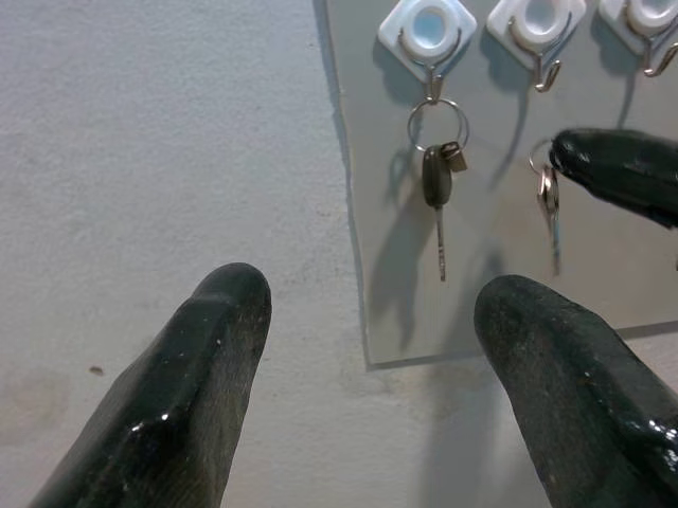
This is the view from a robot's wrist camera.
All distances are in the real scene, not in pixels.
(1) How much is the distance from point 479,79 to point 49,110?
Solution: roughly 24.6 cm
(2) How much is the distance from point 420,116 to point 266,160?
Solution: roughly 9.4 cm
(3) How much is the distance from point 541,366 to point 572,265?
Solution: roughly 24.1 cm
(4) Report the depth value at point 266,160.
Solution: roughly 26.1 cm
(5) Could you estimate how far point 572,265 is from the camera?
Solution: roughly 28.5 cm
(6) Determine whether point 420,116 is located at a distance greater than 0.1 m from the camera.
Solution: yes
